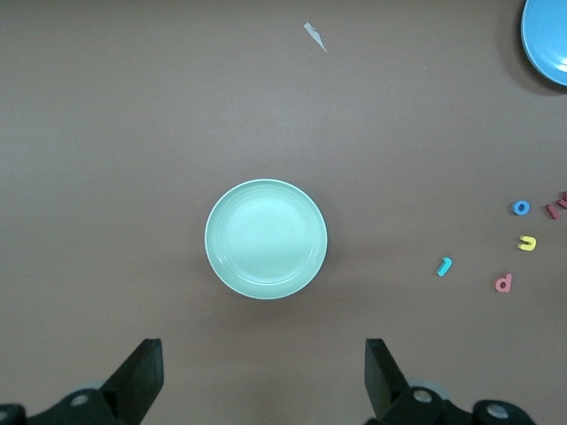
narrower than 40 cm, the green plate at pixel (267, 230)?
yes
